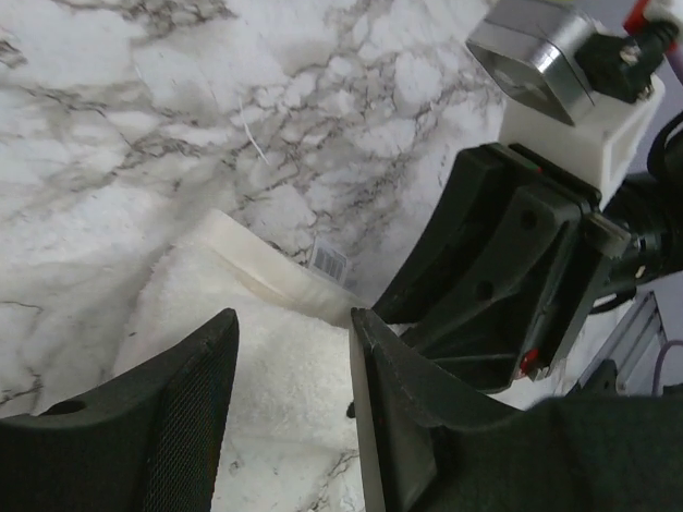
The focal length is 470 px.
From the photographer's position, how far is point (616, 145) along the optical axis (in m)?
0.176

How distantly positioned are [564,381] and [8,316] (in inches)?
19.47

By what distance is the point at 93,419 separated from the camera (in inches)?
2.41

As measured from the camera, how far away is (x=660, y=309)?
72.4 cm

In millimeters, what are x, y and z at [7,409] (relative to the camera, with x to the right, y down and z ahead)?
(-124, 57, 166)

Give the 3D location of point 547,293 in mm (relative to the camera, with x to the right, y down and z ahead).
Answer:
(83, 15, 196)

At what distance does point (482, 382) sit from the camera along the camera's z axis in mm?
223

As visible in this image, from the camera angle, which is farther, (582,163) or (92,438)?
(582,163)

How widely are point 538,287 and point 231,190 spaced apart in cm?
15.6

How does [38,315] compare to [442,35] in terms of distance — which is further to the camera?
[442,35]

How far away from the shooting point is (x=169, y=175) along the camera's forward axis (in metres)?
0.225

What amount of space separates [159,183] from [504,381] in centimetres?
18.8

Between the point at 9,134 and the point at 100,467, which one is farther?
the point at 9,134

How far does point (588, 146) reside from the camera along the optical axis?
17.9 cm

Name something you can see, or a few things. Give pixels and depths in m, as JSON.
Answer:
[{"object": "cream towel", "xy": [285, 368], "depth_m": 0.182}]

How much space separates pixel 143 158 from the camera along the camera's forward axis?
21.7 cm

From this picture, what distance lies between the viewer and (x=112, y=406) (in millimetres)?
71

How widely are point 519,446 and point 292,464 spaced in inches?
9.27
